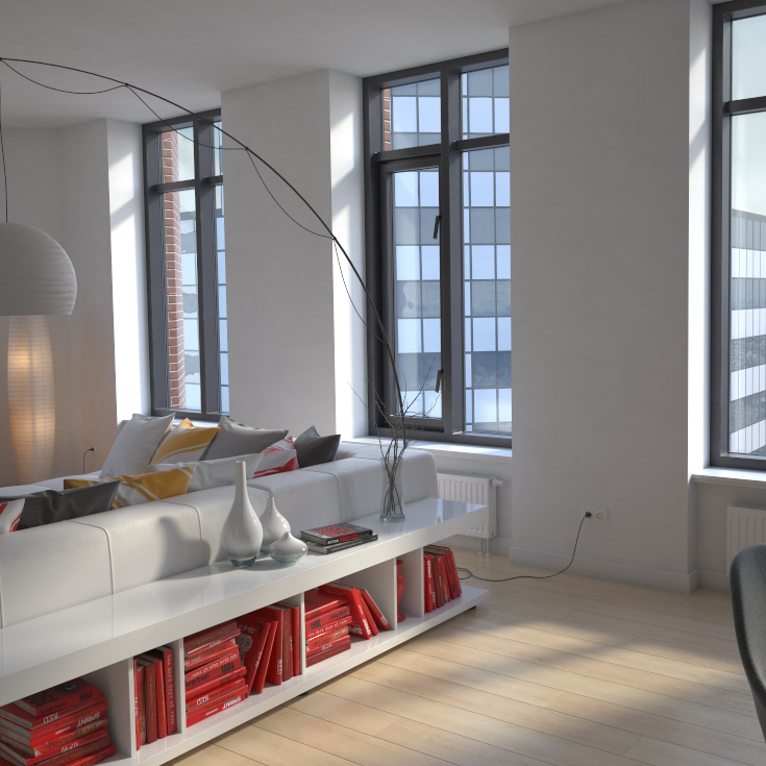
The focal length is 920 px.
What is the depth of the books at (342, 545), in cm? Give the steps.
Edge pixels: (307, 545), (377, 539)
Real size ≈ 29.5 cm
Size in pixels = √((377 - 307)² + (545 - 539)²) = 70 px
Depth = focal length × real size / size in pixels = 920 × 29.5 / 70 = 387.7 cm
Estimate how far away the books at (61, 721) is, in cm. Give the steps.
Edge pixels: (0, 719), (107, 708)
Real size ≈ 33.4 cm
Size in pixels = √((107 - 0)² + (719 - 708)²) = 108 px
Depth = focal length × real size / size in pixels = 920 × 33.4 / 108 = 284.5 cm
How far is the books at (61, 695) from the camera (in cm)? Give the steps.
Edge pixels: (22, 709), (94, 685)
Real size ≈ 23.5 cm
Size in pixels = √((94 - 22)² + (709 - 685)²) = 76 px
Depth = focal length × real size / size in pixels = 920 × 23.5 / 76 = 284.5 cm
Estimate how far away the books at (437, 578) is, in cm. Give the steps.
Edge pixels: (424, 549), (437, 607)
Real size ≈ 28.3 cm
Size in pixels = √((437 - 424)² + (607 - 549)²) = 59 px
Depth = focal length × real size / size in pixels = 920 × 28.3 / 59 = 441.3 cm
